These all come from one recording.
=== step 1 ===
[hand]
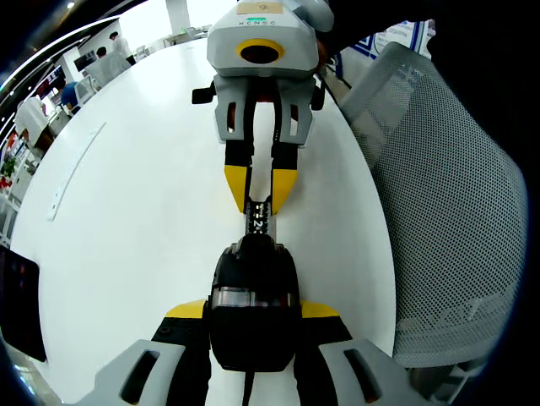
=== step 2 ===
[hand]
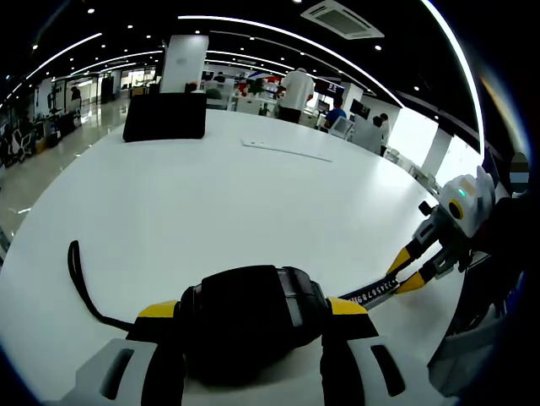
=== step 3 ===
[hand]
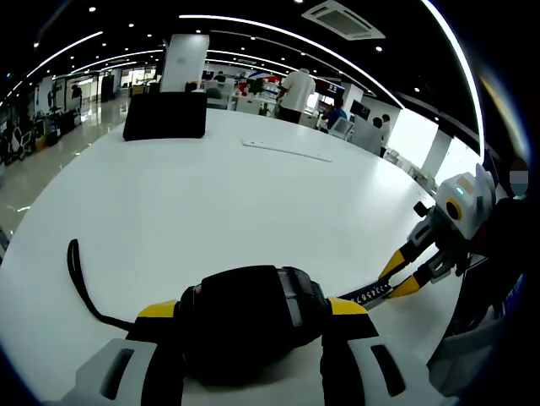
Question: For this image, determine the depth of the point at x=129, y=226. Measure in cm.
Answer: 17.1

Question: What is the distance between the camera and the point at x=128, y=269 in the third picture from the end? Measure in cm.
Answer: 16.4

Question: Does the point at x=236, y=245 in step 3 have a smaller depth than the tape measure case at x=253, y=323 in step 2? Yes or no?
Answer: no

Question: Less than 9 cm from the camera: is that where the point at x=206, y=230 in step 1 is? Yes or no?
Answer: no

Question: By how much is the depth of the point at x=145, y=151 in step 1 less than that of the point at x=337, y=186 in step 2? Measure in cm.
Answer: 11.0

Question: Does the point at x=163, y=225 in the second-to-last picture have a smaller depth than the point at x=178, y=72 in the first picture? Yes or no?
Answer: yes

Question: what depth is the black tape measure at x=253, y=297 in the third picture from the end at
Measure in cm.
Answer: 7.4

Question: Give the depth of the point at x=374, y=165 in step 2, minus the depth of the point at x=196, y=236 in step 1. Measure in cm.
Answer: 46.4

